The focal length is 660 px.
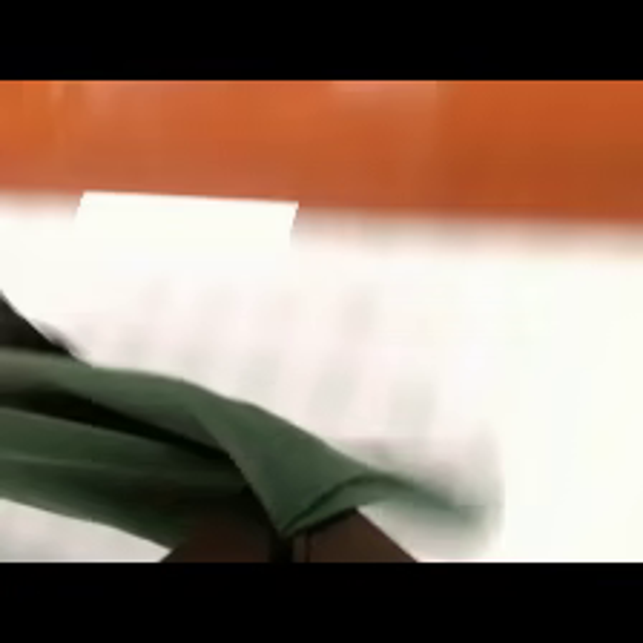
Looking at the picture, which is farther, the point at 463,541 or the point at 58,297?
the point at 58,297

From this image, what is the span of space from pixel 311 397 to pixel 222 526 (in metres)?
0.482

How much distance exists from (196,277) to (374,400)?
25.0cm

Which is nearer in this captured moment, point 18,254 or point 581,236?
point 581,236

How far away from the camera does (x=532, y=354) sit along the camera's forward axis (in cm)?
57.4

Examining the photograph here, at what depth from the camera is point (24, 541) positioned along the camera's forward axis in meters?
0.658

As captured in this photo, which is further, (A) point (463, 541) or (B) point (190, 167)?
(B) point (190, 167)

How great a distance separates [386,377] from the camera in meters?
0.610

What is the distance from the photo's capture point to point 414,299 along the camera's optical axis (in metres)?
0.627

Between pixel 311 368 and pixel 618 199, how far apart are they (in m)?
0.321

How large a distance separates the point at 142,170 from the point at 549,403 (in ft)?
1.724

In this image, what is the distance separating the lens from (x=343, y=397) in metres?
0.616

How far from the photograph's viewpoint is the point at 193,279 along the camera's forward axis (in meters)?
0.725

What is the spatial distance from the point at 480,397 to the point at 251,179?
13.89 inches

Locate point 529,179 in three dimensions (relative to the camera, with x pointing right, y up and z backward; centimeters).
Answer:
(24.1, 17.1, -63.3)

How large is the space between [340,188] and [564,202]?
220 mm

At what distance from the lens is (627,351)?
55.0cm

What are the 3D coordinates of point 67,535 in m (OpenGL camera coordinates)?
(-0.207, -0.174, -0.644)

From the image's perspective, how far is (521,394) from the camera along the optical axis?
565 millimetres

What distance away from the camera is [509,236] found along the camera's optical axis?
62.4 cm

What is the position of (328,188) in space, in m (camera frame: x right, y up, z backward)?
(0.053, 0.181, -0.703)
